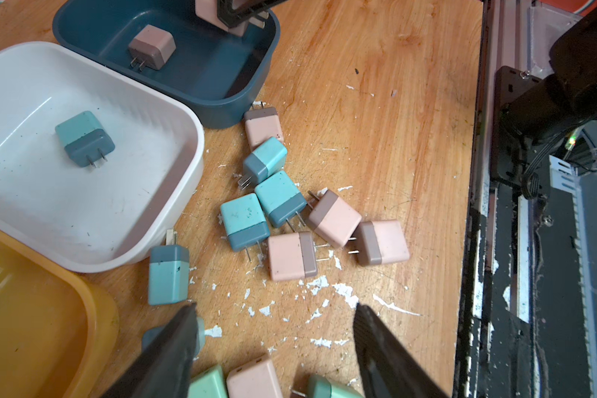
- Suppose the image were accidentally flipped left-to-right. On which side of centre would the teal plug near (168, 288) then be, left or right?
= right
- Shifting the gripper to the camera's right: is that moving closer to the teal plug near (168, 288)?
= no
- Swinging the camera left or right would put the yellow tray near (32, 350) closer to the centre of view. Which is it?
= left
